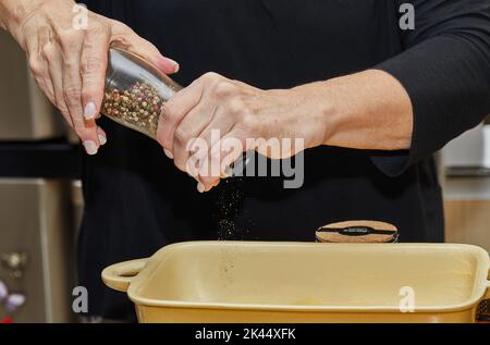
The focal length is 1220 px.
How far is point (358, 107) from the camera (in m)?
1.106
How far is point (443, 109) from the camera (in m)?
1.120
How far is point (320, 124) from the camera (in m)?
1.087
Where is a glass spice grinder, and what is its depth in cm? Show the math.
Pixel: (139, 95)
Edge pixels: (108, 64), (225, 177)
Span in pixels = √((225 - 108)² + (177 - 64)²) = 163 px
True span ≈ 14.5 cm
Distance from the camera = focal length × true span / span in pixels = 1220 × 14.5 / 163 = 108.5 cm
